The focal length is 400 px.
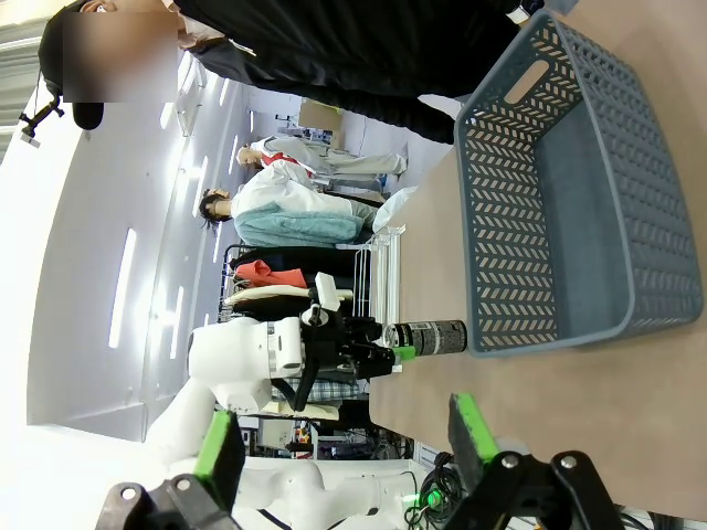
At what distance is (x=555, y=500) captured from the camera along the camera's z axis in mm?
84

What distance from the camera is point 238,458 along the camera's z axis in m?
0.12

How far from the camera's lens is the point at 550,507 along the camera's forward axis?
0.282 ft

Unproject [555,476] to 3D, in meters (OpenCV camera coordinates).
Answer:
(0.054, 0.052, 0.086)

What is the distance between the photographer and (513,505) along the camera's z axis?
0.08 metres

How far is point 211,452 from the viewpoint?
0.11 metres

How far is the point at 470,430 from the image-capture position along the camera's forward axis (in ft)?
0.37

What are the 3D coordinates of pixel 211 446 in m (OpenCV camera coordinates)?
(-0.041, 0.051, 0.109)

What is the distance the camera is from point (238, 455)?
12.3 cm

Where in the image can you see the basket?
(552, 188)

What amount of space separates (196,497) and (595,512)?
0.10 metres

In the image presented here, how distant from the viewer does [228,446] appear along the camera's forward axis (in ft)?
0.38
